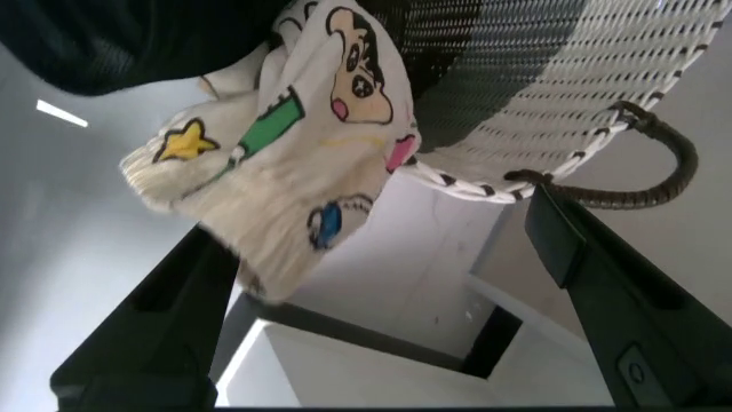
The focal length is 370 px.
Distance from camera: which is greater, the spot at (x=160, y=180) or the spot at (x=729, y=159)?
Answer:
The spot at (x=729, y=159).
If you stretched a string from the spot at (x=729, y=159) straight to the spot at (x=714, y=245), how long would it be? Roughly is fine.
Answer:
18cm.
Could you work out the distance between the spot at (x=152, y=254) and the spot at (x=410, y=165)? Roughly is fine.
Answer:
52cm.
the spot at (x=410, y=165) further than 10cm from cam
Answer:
Yes.
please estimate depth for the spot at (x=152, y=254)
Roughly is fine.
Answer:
57cm.
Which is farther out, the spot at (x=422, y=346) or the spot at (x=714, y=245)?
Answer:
The spot at (x=422, y=346).
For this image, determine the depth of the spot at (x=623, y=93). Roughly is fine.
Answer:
33cm.
